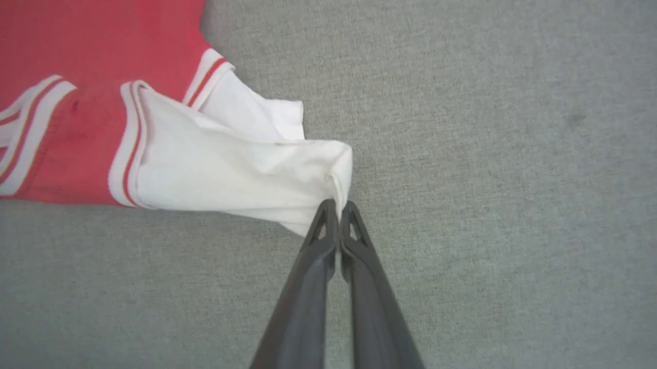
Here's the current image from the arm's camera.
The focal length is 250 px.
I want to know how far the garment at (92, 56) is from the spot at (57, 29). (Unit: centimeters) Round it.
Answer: 4 centimetres.
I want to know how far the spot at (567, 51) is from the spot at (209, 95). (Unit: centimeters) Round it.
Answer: 20 centimetres.
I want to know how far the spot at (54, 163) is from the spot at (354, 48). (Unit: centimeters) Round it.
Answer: 19 centimetres.
